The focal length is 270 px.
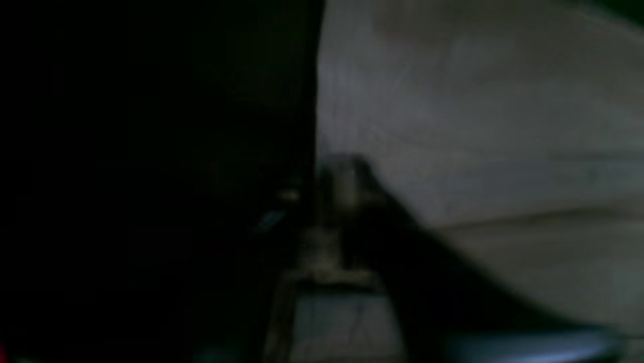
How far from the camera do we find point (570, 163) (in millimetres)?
152

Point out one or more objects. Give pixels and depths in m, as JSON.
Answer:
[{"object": "T-shirt", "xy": [503, 125], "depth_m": 0.140}]

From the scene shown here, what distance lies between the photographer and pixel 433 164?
0.140 meters

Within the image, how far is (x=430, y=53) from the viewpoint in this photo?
13.4cm

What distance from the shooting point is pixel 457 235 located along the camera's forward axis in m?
0.145

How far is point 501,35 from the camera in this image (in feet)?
0.468

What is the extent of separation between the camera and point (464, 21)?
14.1cm

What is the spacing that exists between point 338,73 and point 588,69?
13.7cm

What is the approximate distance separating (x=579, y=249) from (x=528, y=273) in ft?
0.124

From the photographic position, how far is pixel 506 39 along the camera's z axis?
0.468ft

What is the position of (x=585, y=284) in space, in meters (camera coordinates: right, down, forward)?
(0.152, 0.059, 0.158)

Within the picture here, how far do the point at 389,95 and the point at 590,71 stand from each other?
0.376 feet

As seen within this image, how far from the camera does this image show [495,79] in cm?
14.2

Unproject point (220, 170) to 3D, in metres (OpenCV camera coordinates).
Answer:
(-0.056, -0.007, 0.142)

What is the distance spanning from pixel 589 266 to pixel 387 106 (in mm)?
155
